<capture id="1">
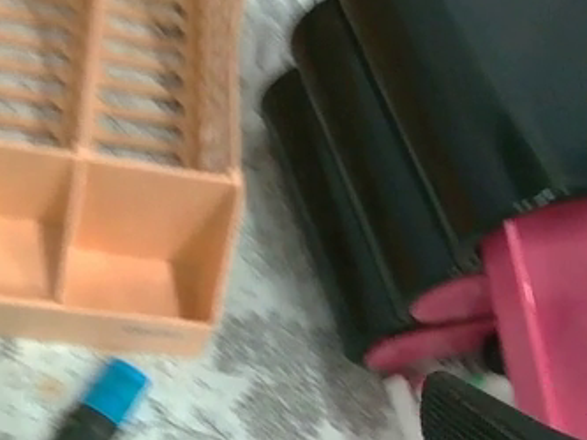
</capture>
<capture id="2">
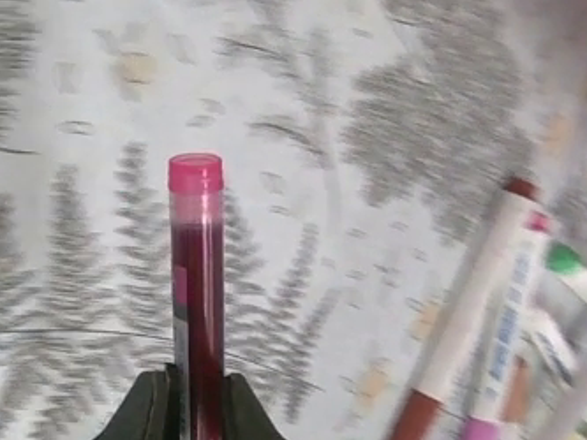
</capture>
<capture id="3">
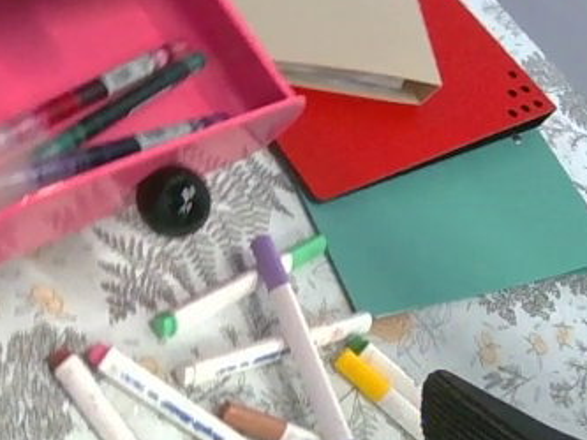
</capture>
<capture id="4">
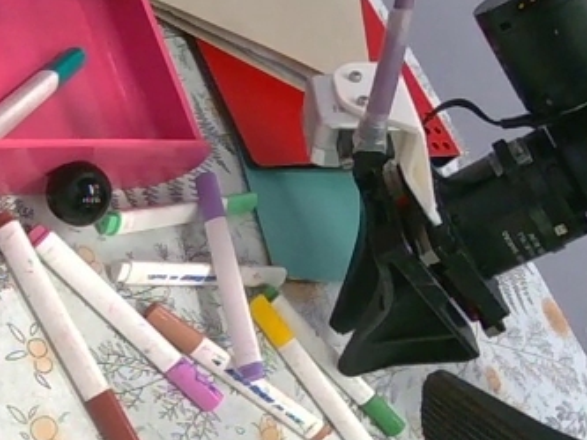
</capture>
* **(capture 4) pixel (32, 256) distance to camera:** 0.326 meters.
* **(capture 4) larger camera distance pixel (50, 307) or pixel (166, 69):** Pixel (166, 69).
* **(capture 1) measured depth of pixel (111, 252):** 0.441 meters.
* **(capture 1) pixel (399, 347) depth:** 0.430 meters.
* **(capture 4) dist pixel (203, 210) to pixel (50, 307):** 0.121 meters.
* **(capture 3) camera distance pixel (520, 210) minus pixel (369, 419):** 0.150 meters.
